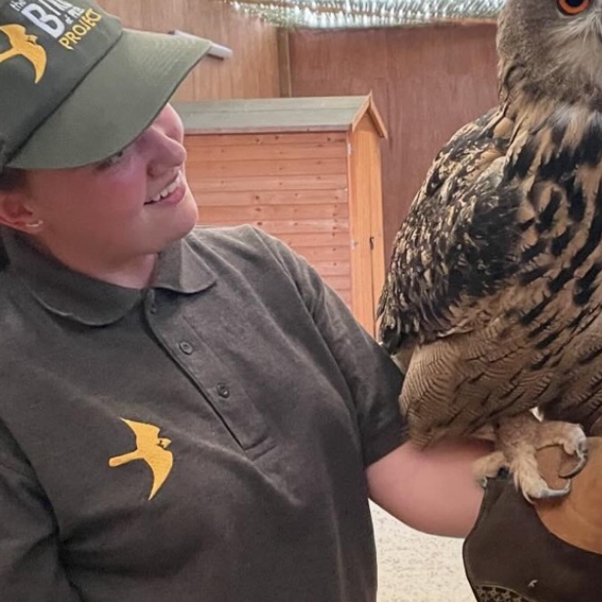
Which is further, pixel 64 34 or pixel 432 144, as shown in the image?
pixel 432 144

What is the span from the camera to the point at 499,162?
111cm

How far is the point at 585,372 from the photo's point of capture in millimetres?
1117

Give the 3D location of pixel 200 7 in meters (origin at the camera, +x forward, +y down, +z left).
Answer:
(7.59, -1.95, 0.66)

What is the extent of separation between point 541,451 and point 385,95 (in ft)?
28.0

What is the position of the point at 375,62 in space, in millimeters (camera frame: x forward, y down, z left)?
(9465, -2026, -644)

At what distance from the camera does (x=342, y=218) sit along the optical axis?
17.4ft

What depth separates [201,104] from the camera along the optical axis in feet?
19.1

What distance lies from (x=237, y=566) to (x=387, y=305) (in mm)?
474

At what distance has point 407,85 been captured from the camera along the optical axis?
9.31 meters

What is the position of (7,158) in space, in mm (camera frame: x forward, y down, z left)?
(867, -107, 219)

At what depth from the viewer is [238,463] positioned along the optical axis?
94 centimetres

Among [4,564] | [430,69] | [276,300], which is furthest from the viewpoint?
[430,69]

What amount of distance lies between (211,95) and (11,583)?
7.32m

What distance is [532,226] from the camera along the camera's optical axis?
105 cm

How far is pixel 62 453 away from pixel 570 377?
526 millimetres

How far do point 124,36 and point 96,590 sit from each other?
1.51 ft

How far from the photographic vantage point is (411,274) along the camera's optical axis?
1.23 meters

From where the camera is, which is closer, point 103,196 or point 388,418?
point 103,196

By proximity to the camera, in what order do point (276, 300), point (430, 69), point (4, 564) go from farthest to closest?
point (430, 69) > point (276, 300) > point (4, 564)

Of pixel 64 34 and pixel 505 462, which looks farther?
pixel 505 462

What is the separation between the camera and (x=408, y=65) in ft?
30.5

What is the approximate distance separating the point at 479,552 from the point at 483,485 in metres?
0.08
